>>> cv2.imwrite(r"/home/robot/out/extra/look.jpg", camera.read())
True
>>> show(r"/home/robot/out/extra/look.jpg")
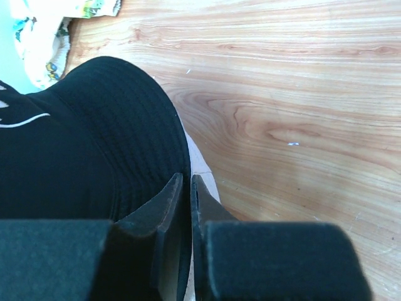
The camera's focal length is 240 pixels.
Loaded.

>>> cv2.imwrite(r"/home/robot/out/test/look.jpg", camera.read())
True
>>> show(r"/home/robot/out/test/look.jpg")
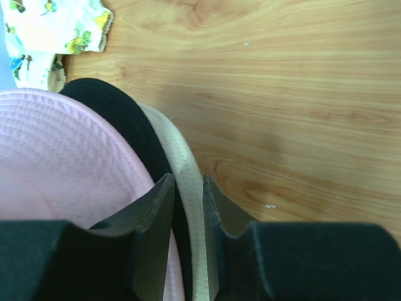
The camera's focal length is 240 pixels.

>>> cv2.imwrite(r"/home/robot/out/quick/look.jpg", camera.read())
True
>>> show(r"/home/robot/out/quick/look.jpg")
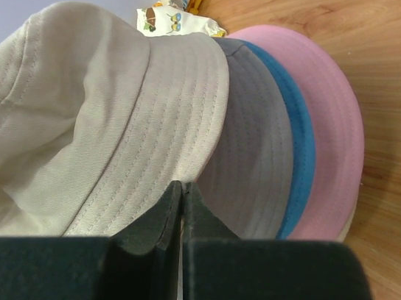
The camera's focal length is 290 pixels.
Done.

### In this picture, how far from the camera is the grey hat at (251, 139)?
It's roughly 0.188 m from the lens.

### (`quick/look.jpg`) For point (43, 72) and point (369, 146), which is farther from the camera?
Point (369, 146) sits farther back.

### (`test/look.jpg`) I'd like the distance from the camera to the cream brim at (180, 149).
The camera is 0.161 m from the cream brim at (180, 149).

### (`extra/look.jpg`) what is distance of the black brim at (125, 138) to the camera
Looks like 0.168 m.

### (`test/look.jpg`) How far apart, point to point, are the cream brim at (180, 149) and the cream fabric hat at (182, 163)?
Roughly 0.010 m.

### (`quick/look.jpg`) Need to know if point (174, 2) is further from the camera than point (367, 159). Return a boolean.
true

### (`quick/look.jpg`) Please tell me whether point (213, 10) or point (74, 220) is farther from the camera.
Point (213, 10) is more distant.

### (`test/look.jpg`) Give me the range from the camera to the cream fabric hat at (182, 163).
0.157 m or so.

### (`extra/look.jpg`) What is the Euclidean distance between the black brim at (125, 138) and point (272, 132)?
Roughly 0.140 m.

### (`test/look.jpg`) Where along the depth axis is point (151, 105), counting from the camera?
Approximately 0.342 m.

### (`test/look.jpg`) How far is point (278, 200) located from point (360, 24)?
It's about 0.155 m.

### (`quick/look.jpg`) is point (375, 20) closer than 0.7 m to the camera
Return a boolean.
true

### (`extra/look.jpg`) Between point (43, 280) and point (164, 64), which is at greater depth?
Point (164, 64) is further away.

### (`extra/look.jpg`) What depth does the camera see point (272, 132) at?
I'd say 0.236 m.

